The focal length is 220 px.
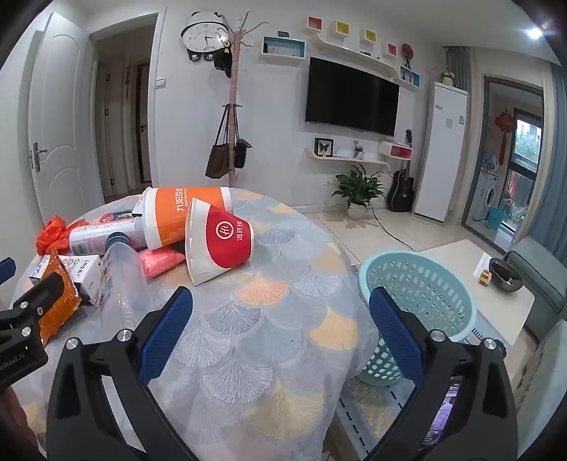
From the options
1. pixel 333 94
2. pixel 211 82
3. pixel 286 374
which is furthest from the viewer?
pixel 333 94

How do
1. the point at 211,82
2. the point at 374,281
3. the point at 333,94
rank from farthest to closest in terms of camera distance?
the point at 333,94, the point at 211,82, the point at 374,281

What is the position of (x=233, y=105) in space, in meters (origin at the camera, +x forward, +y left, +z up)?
(1.336, 0.351, 0.880)

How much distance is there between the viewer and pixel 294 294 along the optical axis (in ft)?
0.737

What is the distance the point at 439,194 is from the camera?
6.930 feet

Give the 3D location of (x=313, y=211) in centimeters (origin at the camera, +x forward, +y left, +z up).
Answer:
(218.9, -31.0, 19.3)

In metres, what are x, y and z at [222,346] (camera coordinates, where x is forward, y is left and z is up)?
(0.163, 0.052, -0.099)

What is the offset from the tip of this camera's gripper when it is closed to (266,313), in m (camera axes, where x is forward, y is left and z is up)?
(0.072, 0.017, -0.044)

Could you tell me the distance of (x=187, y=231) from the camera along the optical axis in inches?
8.76

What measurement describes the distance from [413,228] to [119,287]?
244.7 centimetres

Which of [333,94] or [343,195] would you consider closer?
[333,94]

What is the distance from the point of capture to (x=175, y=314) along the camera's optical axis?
0.083 m

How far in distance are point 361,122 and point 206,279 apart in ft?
6.954

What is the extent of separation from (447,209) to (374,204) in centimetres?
99.4

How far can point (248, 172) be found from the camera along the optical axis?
6.010 feet

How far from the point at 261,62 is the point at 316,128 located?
0.785 meters

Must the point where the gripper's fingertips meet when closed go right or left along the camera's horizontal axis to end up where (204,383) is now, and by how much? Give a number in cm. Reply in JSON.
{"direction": "left", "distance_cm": 6.2}

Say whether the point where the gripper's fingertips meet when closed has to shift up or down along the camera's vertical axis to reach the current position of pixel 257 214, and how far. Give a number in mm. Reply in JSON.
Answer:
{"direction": "up", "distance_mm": 65}

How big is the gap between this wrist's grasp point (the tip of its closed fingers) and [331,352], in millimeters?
87

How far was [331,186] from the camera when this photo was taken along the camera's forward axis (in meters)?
2.121

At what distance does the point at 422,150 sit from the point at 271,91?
1.983 m

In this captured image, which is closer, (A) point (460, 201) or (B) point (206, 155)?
(B) point (206, 155)

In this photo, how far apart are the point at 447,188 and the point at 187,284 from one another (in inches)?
110.11

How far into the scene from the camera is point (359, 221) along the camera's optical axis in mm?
2092

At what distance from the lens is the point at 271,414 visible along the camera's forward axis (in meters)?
0.114

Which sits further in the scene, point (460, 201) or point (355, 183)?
point (460, 201)

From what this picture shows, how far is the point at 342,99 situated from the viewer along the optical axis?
167.8 centimetres
